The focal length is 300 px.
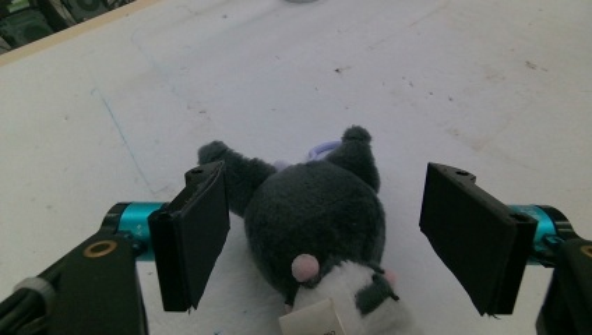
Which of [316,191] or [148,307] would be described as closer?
[316,191]

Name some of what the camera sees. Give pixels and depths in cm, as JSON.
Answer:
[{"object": "dark grey plush toy", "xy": [314, 215], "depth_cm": 11.9}]

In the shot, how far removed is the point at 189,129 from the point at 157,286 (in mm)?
115

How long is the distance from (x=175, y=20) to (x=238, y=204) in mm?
274

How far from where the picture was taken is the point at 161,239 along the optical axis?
0.068 metres

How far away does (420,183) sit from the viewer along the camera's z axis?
0.594 feet

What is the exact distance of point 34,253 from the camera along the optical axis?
0.592ft

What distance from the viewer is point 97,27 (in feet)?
1.115

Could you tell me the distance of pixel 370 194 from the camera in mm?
133

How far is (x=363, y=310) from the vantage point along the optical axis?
97 millimetres

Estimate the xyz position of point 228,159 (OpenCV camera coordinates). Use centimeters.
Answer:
(-3.3, -0.4, 14.6)

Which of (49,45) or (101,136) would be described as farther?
(49,45)

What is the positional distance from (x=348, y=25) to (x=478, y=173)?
18.3cm

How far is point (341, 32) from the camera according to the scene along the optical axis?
0.918ft

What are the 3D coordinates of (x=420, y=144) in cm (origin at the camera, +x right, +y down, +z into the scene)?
(8.1, -1.5, 19.7)

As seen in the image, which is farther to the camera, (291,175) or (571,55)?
(571,55)

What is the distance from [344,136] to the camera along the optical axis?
6.72 inches

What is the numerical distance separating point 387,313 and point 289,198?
0.054m
